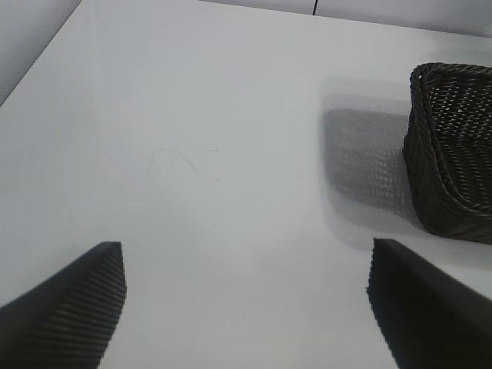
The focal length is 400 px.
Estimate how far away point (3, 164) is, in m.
0.415
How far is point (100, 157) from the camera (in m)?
0.434
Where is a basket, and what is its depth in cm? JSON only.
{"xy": [453, 147], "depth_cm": 48.7}
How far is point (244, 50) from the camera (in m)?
0.570
